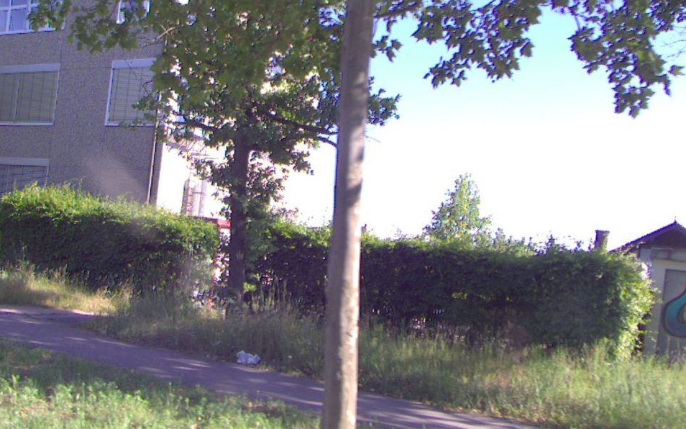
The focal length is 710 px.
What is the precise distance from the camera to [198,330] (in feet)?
38.6

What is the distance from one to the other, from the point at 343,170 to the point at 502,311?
10.6 meters

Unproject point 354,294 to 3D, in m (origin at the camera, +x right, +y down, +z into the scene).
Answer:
(0.07, 0.49, 4.52)

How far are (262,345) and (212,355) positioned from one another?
2.59ft

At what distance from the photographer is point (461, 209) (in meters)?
58.7

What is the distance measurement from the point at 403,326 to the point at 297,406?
787 centimetres

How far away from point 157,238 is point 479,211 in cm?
4545

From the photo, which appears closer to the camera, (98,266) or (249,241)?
(249,241)

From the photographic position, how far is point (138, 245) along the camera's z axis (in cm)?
1752

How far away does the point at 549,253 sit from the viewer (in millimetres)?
14038

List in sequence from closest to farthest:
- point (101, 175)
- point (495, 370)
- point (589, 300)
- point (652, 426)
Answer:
point (652, 426), point (495, 370), point (589, 300), point (101, 175)

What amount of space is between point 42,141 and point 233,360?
69.9ft

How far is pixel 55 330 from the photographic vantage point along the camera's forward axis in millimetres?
11536

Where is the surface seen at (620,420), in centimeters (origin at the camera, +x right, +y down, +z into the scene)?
(320, 230, 838)

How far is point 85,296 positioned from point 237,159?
16.5 feet

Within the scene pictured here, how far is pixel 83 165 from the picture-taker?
27.2 m

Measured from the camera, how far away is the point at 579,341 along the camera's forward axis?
13.4m

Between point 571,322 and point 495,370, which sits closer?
point 495,370

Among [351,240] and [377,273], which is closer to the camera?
[351,240]

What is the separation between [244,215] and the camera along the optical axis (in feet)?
44.9

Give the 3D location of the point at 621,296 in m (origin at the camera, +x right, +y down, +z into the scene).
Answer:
(5.04, 1.47, 13.34)

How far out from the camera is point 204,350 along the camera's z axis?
35.8ft

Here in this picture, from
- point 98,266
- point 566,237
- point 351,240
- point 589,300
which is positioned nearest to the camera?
point 351,240
